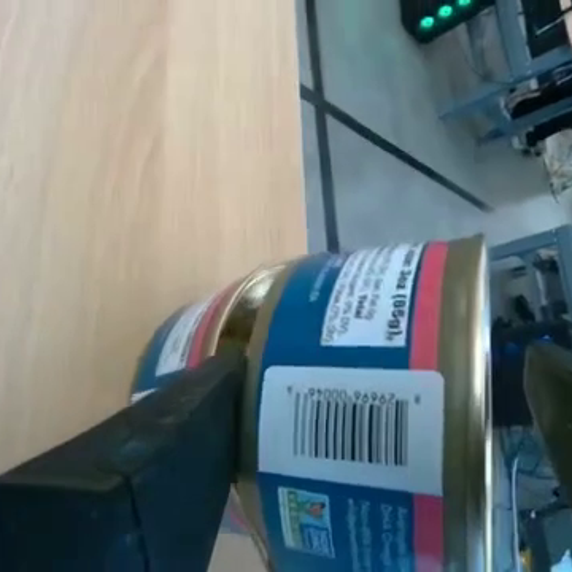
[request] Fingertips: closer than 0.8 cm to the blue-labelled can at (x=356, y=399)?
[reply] No.
